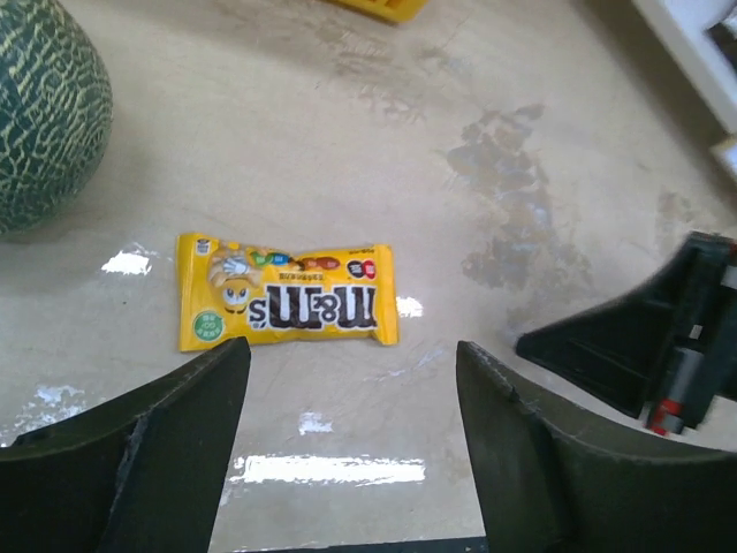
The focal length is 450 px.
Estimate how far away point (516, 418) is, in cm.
9.1
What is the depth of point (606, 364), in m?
0.26
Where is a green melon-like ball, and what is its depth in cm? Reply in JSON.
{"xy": [54, 83], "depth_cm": 15.9}
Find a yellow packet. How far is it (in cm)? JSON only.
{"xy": [261, 294], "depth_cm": 25.1}
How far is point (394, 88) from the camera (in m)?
0.33
